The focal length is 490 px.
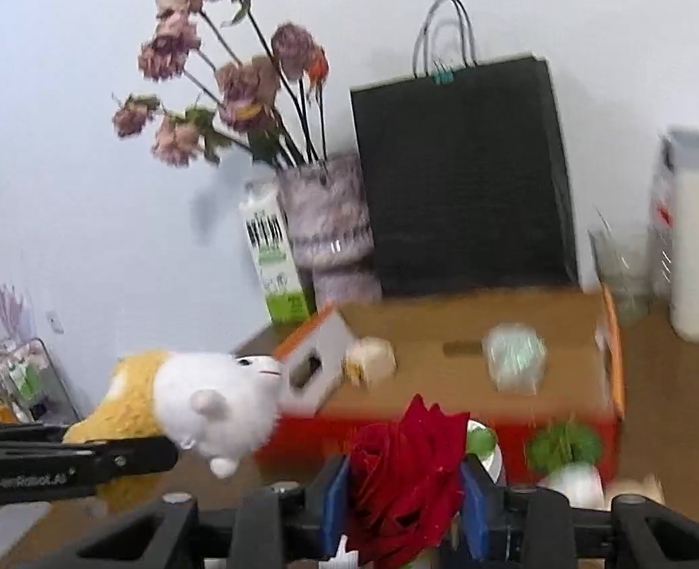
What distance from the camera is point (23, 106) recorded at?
3.844ft

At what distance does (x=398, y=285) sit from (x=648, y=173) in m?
0.361

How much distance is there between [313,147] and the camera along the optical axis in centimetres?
64.0

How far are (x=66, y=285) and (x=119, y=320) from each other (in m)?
0.280

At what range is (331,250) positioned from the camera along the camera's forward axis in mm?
678

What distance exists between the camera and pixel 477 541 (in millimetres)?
87

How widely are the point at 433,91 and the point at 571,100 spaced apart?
0.584 ft

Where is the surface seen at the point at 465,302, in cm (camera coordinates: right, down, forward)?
(12.5, 1.9, 52.9)

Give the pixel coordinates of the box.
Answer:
(612, 347)

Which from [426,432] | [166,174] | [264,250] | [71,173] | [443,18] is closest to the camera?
[426,432]

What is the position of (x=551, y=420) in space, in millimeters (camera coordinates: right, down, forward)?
(132, 87, 299)

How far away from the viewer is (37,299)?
1500 millimetres

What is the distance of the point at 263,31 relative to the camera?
72.6cm

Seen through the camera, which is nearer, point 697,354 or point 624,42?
point 697,354

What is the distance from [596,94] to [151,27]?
810mm

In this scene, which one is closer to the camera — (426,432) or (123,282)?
(426,432)

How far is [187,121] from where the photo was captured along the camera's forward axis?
24.92 inches

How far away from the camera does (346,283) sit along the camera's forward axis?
0.705m
